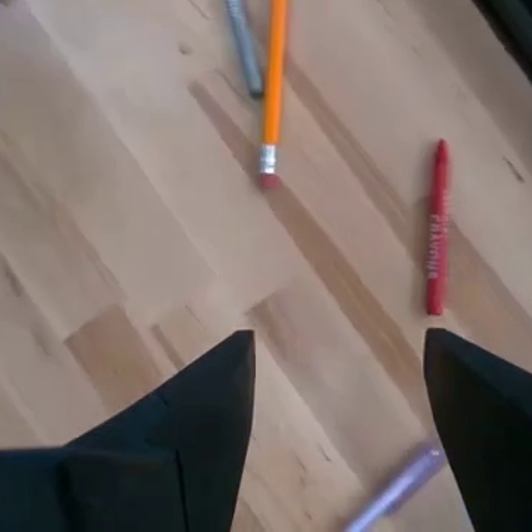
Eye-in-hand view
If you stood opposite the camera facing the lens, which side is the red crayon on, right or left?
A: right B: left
B

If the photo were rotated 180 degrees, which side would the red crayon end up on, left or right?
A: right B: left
B

